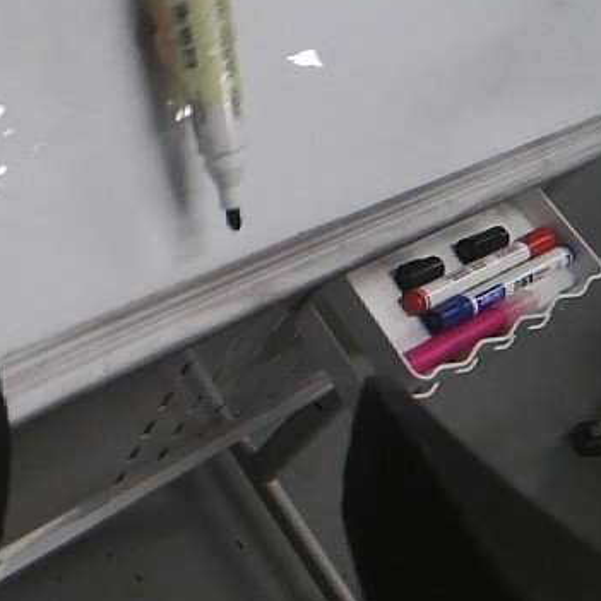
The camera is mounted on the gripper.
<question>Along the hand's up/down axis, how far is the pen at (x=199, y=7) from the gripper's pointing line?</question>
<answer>0.037 m up</answer>
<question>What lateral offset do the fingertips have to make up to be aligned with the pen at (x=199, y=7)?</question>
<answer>0.006 m right</answer>
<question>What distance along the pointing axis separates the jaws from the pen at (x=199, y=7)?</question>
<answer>0.151 m</answer>
